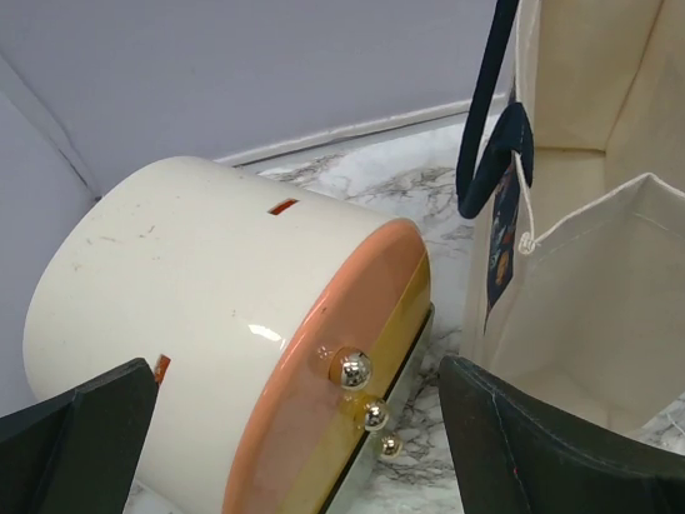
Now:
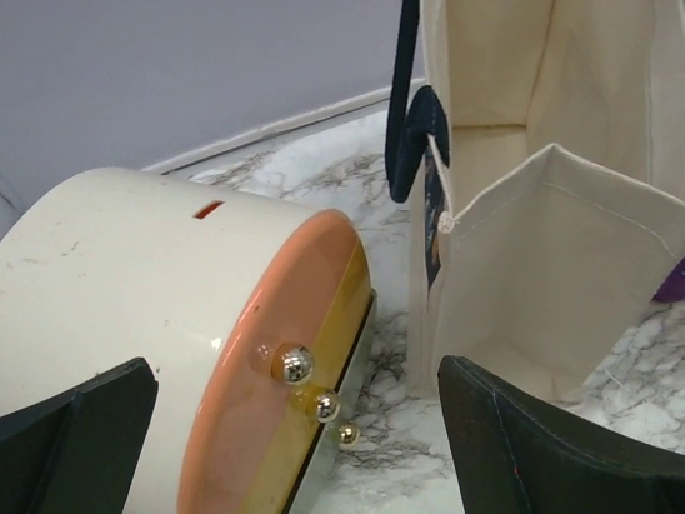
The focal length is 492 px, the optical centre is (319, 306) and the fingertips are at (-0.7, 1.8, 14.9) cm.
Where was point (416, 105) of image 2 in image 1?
[504, 121]
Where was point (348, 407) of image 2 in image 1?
[392, 418]
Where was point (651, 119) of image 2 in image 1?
out of view
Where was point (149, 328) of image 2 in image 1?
[216, 317]
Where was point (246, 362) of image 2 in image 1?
[306, 362]
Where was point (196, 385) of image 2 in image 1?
[256, 380]
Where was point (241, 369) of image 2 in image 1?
[300, 369]
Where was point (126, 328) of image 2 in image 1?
[195, 315]
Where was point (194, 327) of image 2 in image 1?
[259, 320]
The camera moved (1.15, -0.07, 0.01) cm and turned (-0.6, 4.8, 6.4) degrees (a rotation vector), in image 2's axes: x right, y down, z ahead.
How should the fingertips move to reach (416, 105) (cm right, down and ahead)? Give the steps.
Match in image 1: (504, 121)
Lens distortion: small
Corrected for the turn = (504, 121) rotated by (0.6, -4.8, -6.4) degrees = (438, 103)
Shift in x = 438 - 416 = 22 px
Pixels from centre = 438 - 319 = 119 px
Depth = (focal length × move right - pixels from centre × move ahead) / shift = (492 × 1.15 - 119 × 0.01) / 22 = (565.8 - 1.19) / 22 = 564.61 / 22 = 25.7 cm
Right of the camera = (x - centre x) × depth / focal length = (416 - 319) × 25.7 / 492 = 5.1 cm
Down from the camera = (y - centre y) × depth / focal length = (105 - 306) × 25.7 / 492 = -10.5 cm
Offset = (right, down, depth) - fingertips = (5.1, -10.5, 25.7) - (-0.7, 1.8, 14.9) = (5.8, -12.3, 10.8) cm
Would closing now pinch that exact spot? no
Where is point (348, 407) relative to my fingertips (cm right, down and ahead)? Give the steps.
Match in image 1: (392, 418)
Lens distortion: small
Corrected for the turn = (392, 418) rotated by (0.6, -4.8, -6.4) degrees = (362, 405)
Shift in x = 362 - 348 = 14 px
Pixels from centre = 362 - 319 = 43 px
Depth = (focal length × move right - pixels from centre × move ahead) / shift = (492 × 1.15 - 43 × 0.01) / 14 = (565.8 - 0.43) / 14 = 565.37 / 14 = 40.4 cm
Right of the camera = (x - centre x) × depth / focal length = (348 - 319) × 40.4 / 492 = 2.4 cm
Down from the camera = (y - centre y) × depth / focal length = (407 - 306) × 40.4 / 492 = 8.3 cm
Offset = (right, down, depth) - fingertips = (2.4, 8.3, 40.4) - (-0.7, 1.8, 14.9) = (3.1, 6.5, 25.5) cm
Would closing now pinch that exact spot? no
